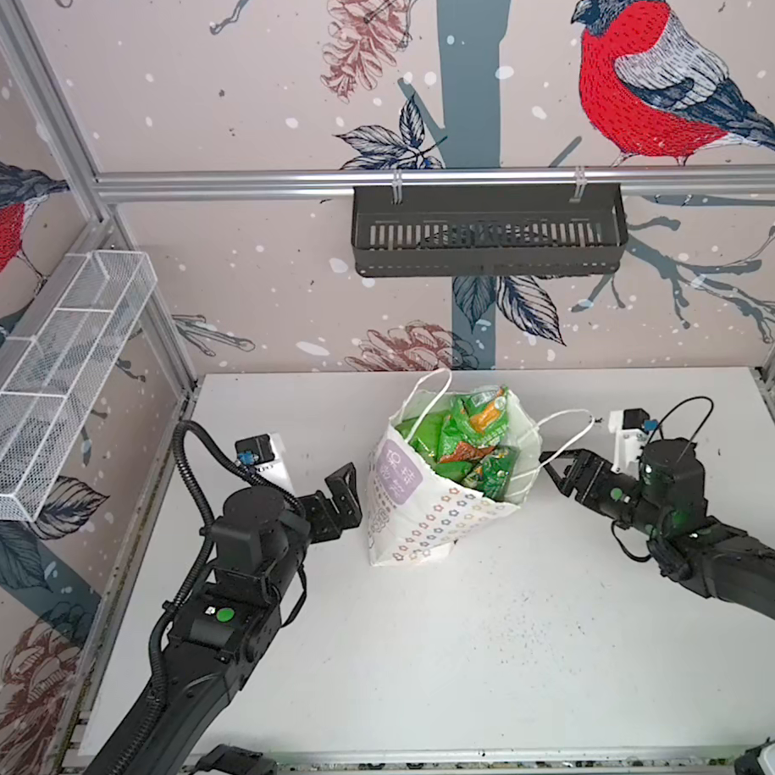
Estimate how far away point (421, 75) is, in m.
0.863
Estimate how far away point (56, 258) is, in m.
0.894
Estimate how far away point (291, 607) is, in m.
0.661
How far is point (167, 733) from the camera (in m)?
0.475
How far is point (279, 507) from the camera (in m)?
0.589
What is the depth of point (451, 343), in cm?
122.0
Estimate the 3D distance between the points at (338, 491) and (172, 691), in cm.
26.9
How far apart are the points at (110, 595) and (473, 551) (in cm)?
58.8
